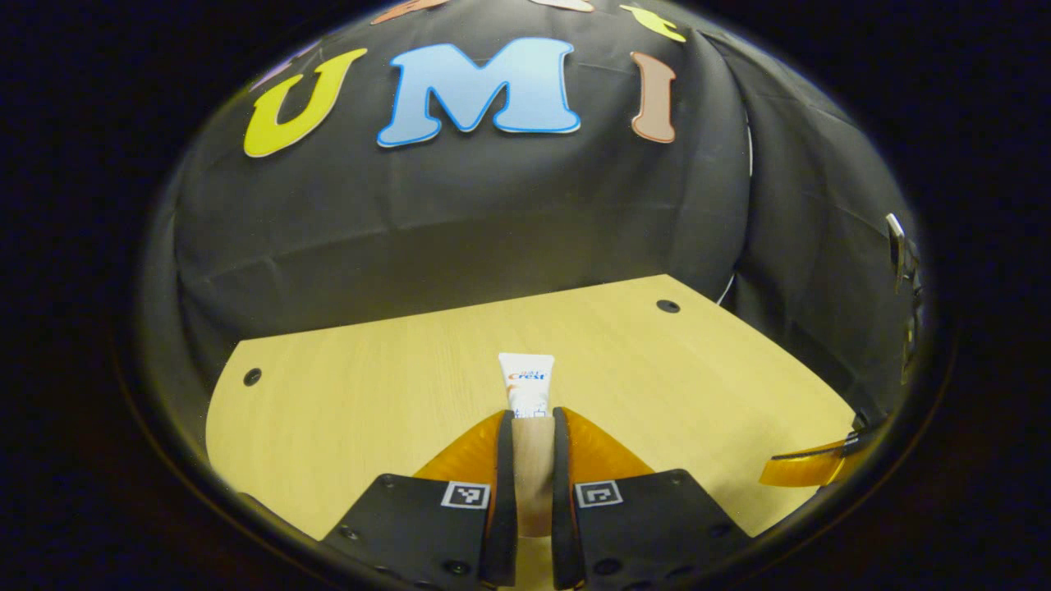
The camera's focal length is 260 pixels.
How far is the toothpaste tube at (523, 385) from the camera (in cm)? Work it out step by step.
Real size ≈ 2.8 cm
Edges: (505, 385), (550, 387)
Size in pixels = √((550 − 505)² + (387 − 385)²) = 45 px
Distance = focal length × real size ÷ size in pixels = 260 × 2.8 ÷ 45 = 16.2 cm
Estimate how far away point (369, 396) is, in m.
0.332
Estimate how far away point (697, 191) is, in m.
0.588
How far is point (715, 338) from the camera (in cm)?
42.4
